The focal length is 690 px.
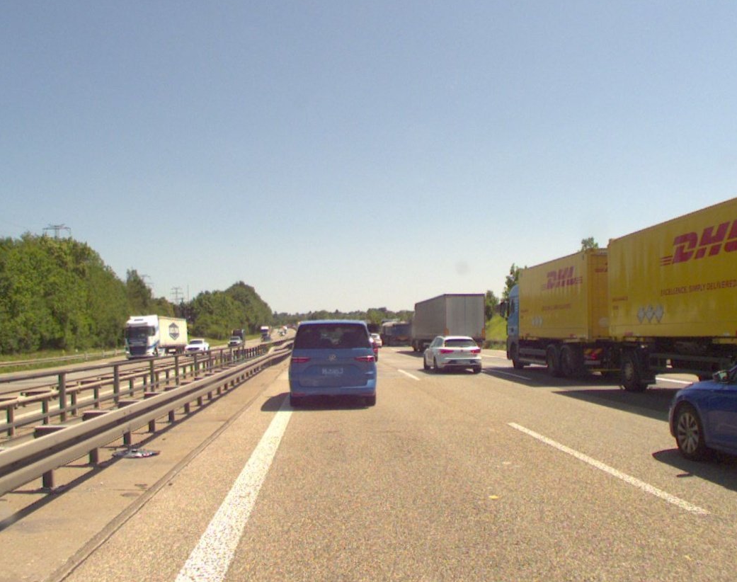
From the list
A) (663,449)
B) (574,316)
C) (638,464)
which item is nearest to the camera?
(638,464)

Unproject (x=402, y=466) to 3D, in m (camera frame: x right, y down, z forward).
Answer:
(0.37, 2.00, 7.84)

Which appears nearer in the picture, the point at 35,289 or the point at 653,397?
the point at 653,397

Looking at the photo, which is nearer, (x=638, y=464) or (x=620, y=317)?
(x=638, y=464)

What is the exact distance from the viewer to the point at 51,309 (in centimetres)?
6633

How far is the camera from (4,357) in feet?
184

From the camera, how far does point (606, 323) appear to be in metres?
20.6

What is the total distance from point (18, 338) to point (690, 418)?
6254cm

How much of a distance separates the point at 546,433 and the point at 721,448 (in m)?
2.91

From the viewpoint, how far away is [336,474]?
742 centimetres

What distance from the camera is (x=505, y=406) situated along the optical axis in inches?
575

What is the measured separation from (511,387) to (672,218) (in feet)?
19.8

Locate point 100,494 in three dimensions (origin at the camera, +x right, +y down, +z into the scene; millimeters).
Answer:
(-2530, 1893, 6188)

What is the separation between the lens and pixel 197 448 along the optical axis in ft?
29.4

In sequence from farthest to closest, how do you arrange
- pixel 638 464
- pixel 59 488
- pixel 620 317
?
pixel 620 317
pixel 638 464
pixel 59 488

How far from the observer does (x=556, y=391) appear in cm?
1830

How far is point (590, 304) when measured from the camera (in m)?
20.6

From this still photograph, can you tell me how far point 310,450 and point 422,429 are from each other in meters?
2.60

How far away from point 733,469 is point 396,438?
13.7 ft

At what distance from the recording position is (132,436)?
897 cm

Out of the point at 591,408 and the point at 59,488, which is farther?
the point at 591,408

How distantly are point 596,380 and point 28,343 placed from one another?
190 feet

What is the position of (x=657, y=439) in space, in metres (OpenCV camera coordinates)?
(4.04, 2.09, 9.96)
